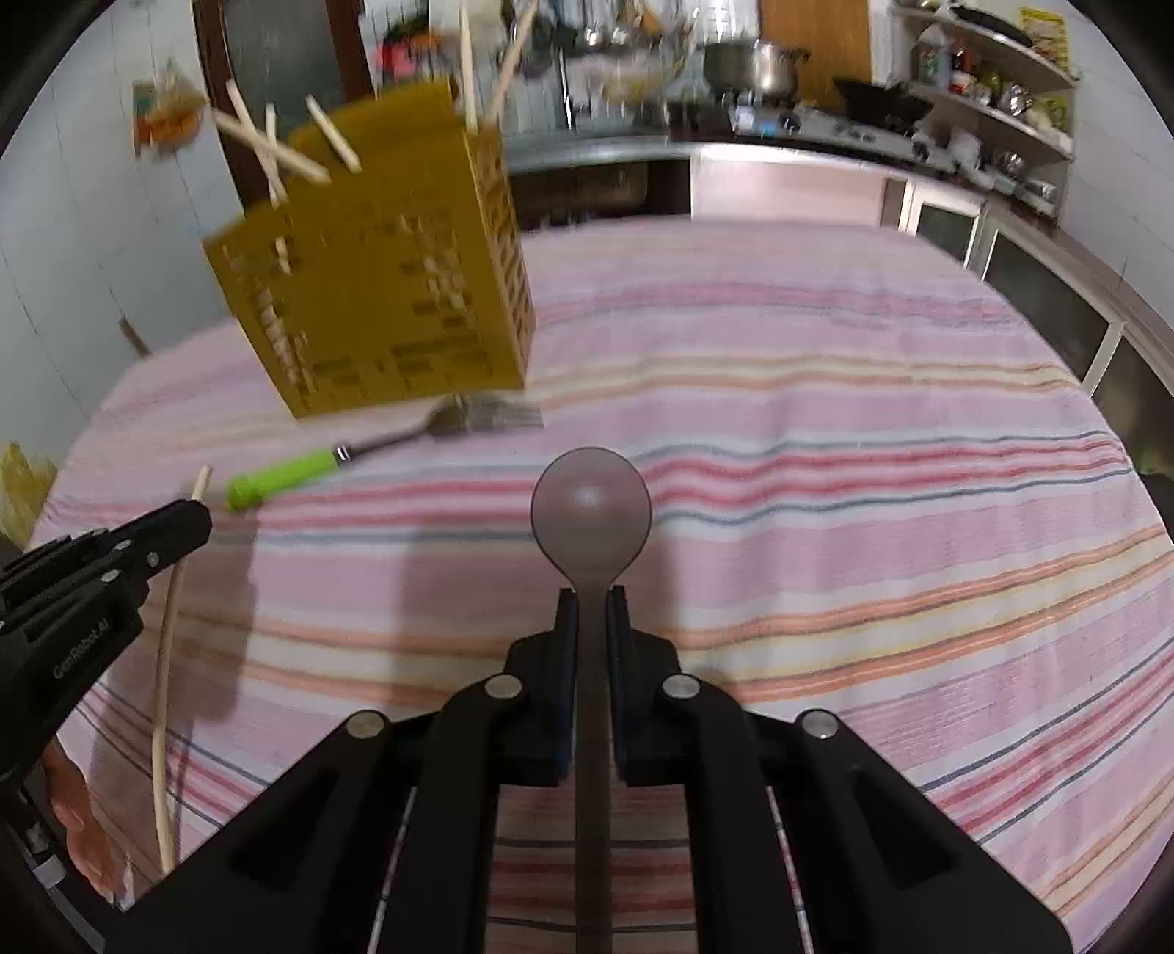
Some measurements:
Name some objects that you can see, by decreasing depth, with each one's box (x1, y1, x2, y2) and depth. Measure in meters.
1. gas stove: [729, 103, 956, 174], 0.689 m
2. yellow plastic basket: [205, 84, 534, 418], 0.163 m
3. wooden chopstick: [305, 95, 362, 173], 0.157 m

